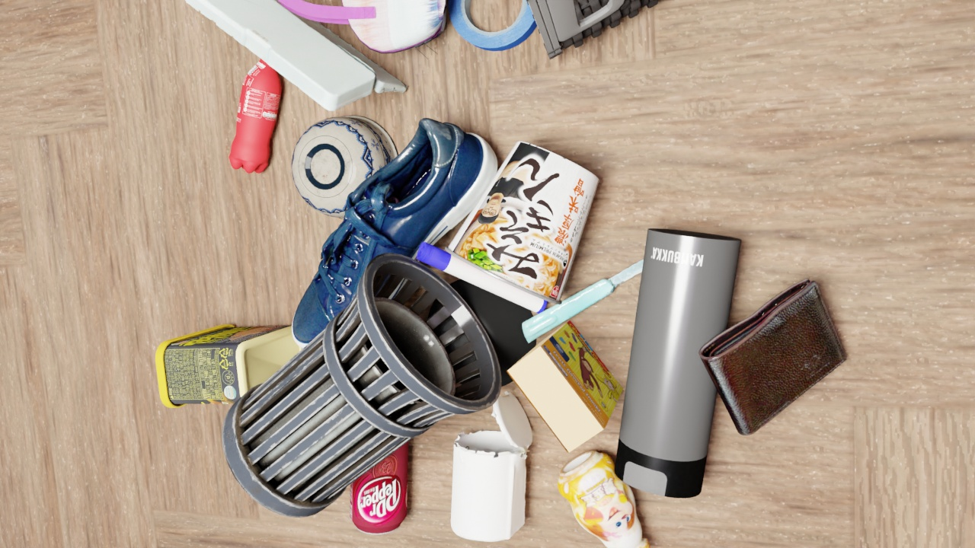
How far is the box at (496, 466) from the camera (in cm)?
72.4
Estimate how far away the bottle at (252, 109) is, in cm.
78.0
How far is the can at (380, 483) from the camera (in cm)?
77.4
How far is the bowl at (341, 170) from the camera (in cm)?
74.7
